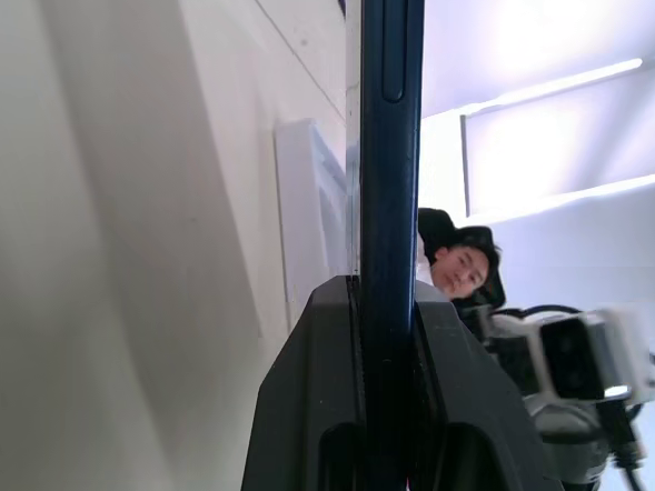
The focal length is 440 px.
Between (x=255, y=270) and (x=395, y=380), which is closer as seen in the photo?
(x=395, y=380)

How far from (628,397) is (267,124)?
0.250 meters

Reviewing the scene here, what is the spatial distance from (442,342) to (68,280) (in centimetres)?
9.7

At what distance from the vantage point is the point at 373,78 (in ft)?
0.228

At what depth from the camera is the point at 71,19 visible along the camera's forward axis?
0.444ft

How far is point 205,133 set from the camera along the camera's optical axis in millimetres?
201

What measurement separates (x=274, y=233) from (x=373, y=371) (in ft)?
0.616

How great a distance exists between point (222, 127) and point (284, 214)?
0.063 m

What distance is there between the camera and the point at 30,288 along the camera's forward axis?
0.338 feet

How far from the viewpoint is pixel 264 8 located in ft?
1.052

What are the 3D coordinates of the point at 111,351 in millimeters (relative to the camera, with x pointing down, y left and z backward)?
(30, 60, -121)

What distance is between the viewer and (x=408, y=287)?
0.072m

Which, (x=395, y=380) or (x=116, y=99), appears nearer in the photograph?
(x=395, y=380)

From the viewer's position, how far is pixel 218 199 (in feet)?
0.653

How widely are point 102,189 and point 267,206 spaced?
0.124 m

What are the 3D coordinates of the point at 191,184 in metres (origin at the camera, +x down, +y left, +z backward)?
(-0.025, 0.056, -0.181)

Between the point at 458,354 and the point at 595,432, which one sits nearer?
the point at 458,354

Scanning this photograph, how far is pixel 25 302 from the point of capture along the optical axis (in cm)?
10.1

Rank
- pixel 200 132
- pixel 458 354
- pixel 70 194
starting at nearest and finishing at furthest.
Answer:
1. pixel 458 354
2. pixel 70 194
3. pixel 200 132

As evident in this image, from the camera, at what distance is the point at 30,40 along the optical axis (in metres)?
0.119

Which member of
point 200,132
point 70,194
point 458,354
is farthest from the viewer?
point 200,132

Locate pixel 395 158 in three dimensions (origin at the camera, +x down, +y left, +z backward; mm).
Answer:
(-14, -11, -70)

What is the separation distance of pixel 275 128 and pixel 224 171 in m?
0.098
